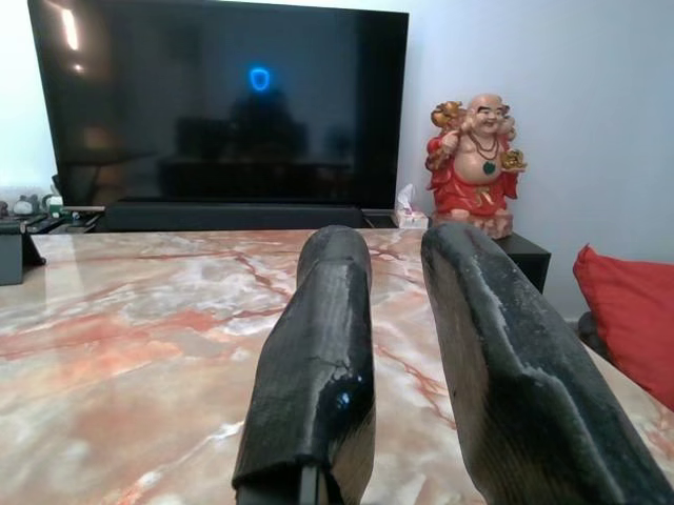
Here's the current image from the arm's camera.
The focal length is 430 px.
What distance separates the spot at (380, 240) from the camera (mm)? About 781 millimetres.
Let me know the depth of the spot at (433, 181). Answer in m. About 1.385 metres.
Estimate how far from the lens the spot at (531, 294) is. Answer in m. About 0.069 metres.
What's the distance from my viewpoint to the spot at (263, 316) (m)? About 0.483 metres.
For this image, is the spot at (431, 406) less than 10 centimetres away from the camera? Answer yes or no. No.
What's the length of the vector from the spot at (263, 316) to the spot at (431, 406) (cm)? About 21.9 centimetres.
